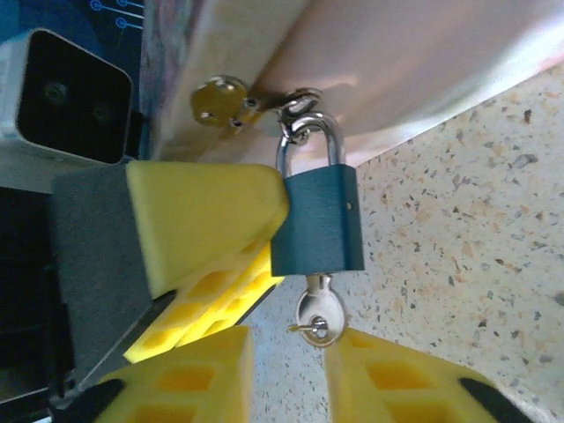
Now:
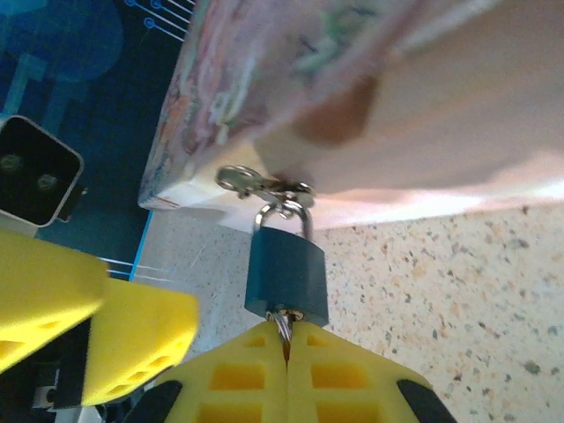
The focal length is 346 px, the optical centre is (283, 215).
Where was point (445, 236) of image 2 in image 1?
[444, 170]
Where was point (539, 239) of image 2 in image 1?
[549, 149]
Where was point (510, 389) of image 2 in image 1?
[542, 328]
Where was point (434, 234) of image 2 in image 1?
[432, 171]
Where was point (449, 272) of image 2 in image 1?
[455, 210]
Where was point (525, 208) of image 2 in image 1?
[527, 114]
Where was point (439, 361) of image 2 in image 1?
[460, 309]
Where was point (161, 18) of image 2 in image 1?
[132, 15]
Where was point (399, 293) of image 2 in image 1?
[407, 244]
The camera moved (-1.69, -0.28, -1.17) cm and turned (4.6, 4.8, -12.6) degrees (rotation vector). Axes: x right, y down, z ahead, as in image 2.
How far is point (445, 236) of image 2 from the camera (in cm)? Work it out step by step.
Match in image 1: (444, 170)
Lens distortion: small
Corrected for the turn = (444, 170) rotated by (-4.6, -4.8, 12.6) degrees = (412, 231)
Parallax in x = 412 - 445 = -33 px
Pixels from centre = 412 - 283 = 129 px
Depth = (focal length * move right - pixels from centre * move ahead) / parallax = (346 * (-1.69) - 129 * (-1.17)) / (-33) = (-584.74 - (-150.93)) / (-33) = -433.81 / (-33) = 13.1 cm
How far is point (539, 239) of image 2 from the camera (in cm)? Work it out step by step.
Match in image 1: (549, 149)
Lens distortion: small
Corrected for the turn = (549, 149) rotated by (-4.6, -4.8, 12.6) degrees = (509, 233)
Parallax in x = 509 - 539 = -30 px
Pixels from centre = 509 - 283 = 226 px
Depth = (focal length * move right - pixels from centre * move ahead) / parallax = (346 * (-1.69) - 226 * (-1.17)) / (-30) = (-584.74 - (-264.42)) / (-30) = -320.32 / (-30) = 10.7 cm
